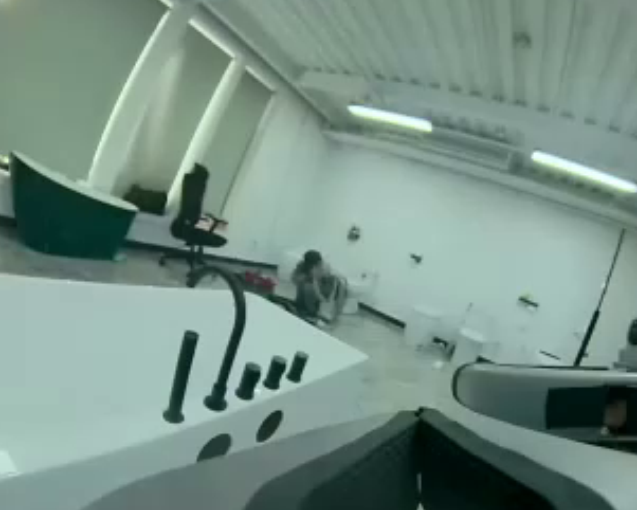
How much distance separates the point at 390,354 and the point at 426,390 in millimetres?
796

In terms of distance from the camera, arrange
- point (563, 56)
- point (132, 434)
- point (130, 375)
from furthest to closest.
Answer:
point (563, 56)
point (130, 375)
point (132, 434)

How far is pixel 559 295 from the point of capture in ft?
12.222

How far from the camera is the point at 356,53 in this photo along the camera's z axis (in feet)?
11.368

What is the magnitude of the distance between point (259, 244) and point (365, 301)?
202.6 centimetres

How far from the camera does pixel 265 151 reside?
503.0cm

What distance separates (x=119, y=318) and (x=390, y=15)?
3.096m

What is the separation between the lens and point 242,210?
5.098 m

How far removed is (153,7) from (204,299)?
3619mm

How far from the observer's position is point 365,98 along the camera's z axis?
400.6 centimetres

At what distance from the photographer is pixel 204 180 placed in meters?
4.031

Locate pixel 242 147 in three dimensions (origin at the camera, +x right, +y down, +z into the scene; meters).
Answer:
(-1.192, -1.613, 4.834)

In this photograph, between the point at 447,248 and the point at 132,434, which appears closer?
the point at 132,434

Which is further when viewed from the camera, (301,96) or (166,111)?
(301,96)

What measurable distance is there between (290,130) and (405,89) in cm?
223.0

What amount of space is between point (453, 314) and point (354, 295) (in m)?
1.574

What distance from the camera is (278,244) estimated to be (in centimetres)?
585.5

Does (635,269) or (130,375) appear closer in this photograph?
(130,375)

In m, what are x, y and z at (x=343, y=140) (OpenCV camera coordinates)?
(0.395, -2.027, 5.516)

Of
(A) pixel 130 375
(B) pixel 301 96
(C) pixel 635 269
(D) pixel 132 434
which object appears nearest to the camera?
(D) pixel 132 434

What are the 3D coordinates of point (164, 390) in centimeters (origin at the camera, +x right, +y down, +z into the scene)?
(-40.1, 33.6, 78.3)

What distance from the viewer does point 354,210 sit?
18.338 feet

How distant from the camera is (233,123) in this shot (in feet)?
14.945
